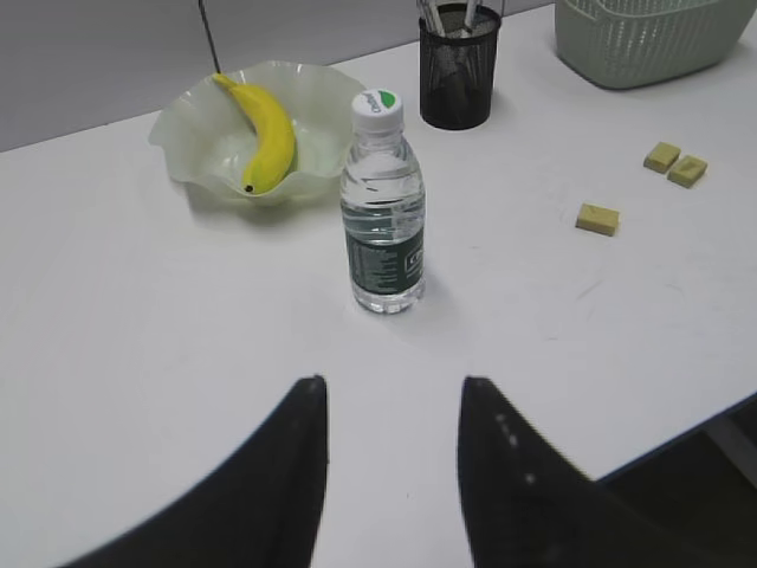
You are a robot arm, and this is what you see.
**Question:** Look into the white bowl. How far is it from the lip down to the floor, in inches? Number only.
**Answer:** 2.0

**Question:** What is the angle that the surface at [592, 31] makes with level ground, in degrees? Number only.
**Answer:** 81

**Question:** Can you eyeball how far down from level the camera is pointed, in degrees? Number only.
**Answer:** 48

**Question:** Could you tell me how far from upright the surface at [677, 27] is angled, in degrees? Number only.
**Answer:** 5

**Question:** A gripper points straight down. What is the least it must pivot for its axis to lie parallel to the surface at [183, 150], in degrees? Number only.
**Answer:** 30

